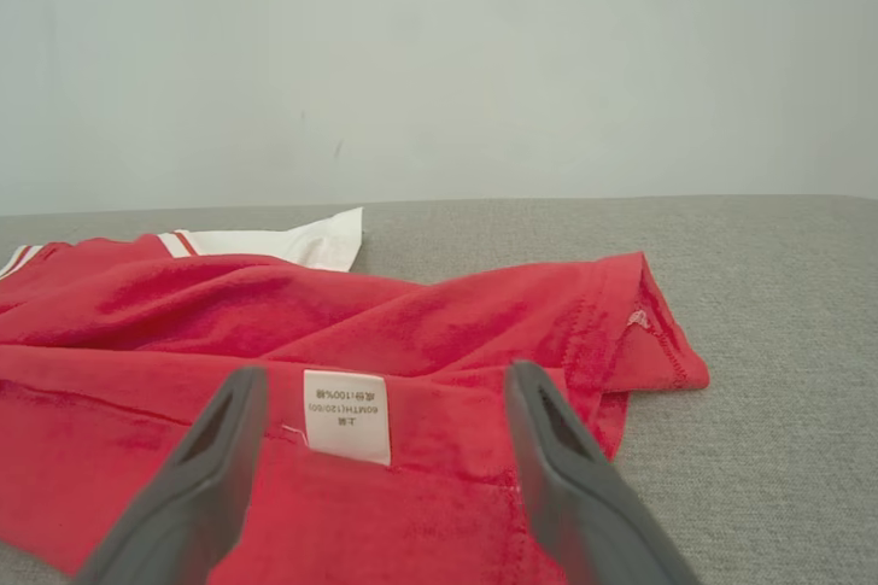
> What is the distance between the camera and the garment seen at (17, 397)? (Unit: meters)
approx. 0.221 m
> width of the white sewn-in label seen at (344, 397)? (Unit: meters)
approx. 0.026 m
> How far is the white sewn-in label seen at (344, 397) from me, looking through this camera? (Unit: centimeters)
approx. 18.1 cm
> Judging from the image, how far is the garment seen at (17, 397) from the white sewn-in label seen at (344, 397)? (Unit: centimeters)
approx. 13.5 cm
